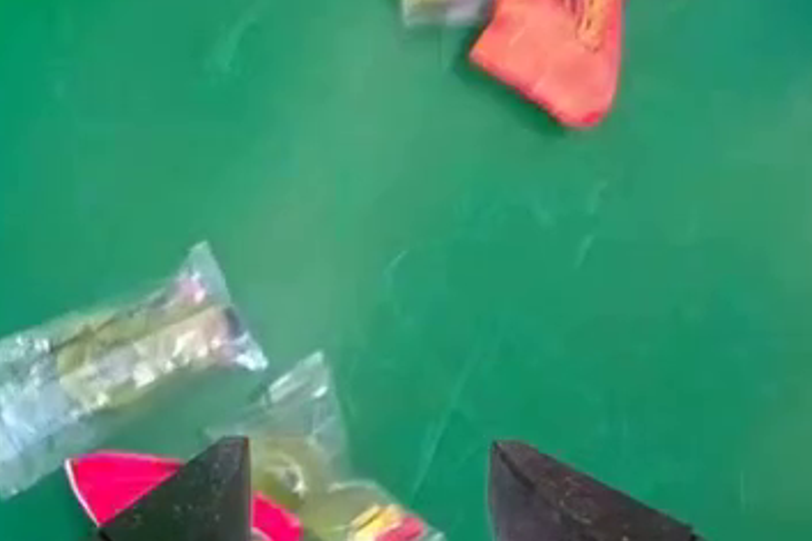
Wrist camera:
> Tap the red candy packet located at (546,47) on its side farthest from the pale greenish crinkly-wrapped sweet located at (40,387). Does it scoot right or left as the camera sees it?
left
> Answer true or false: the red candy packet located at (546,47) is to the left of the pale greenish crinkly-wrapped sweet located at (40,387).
false
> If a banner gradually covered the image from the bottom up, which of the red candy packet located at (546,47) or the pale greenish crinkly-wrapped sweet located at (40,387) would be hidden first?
the pale greenish crinkly-wrapped sweet
